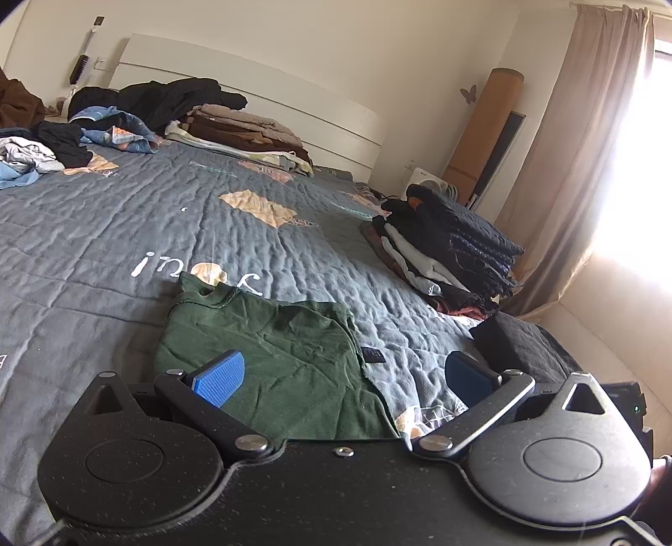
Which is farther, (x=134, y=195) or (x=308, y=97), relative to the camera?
(x=308, y=97)

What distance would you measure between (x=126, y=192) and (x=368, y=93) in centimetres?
164.4

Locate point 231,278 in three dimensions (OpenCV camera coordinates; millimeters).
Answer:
(-171, 1, 462)

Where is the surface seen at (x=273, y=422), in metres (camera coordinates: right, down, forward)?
(-0.056, 0.118, 0.234)

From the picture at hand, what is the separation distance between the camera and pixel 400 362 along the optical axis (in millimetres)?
438

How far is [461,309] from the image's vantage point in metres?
0.689

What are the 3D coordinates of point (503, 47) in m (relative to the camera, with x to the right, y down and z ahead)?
(1.304, -1.867, 1.769)

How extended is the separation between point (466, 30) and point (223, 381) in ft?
8.506

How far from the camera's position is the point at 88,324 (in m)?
0.247

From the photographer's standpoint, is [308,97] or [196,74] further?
[308,97]

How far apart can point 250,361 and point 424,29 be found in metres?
2.276

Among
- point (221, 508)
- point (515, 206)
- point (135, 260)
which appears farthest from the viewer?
point (515, 206)

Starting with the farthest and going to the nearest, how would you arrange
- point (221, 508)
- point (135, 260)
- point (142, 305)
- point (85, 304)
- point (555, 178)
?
point (555, 178) → point (135, 260) → point (142, 305) → point (85, 304) → point (221, 508)

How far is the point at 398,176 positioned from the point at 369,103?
54.7 cm

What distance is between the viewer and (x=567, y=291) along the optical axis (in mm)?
1230

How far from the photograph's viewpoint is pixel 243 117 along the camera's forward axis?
1215mm

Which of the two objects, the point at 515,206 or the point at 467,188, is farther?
the point at 467,188

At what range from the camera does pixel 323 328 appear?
390 millimetres

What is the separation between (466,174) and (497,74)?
0.832 meters

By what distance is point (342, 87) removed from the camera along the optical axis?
5.375 feet

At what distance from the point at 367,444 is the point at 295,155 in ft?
5.267

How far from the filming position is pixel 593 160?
1.072m

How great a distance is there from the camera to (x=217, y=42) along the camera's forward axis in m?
1.277
